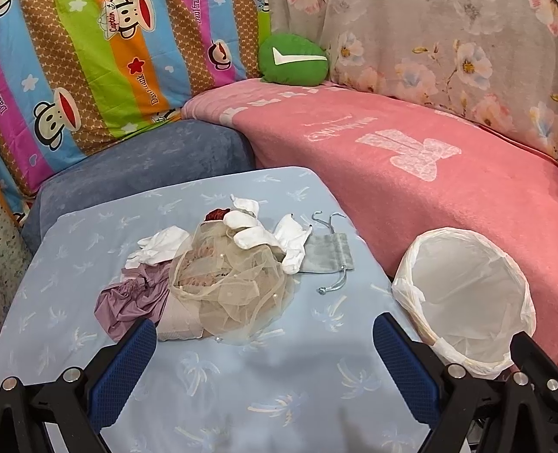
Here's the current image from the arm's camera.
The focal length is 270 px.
camera depth of the grey drawstring pouch at (327, 254): 0.372 m
camera depth of the pink blanket-covered sofa at (431, 160): 0.522 m
camera depth of the striped monkey-print cover at (86, 57): 0.589 m
camera depth of the spot at pixel (187, 250): 0.364 m
camera depth of the green cushion at (293, 59): 1.109 m
camera depth of the light blue table at (242, 398): 0.225 m
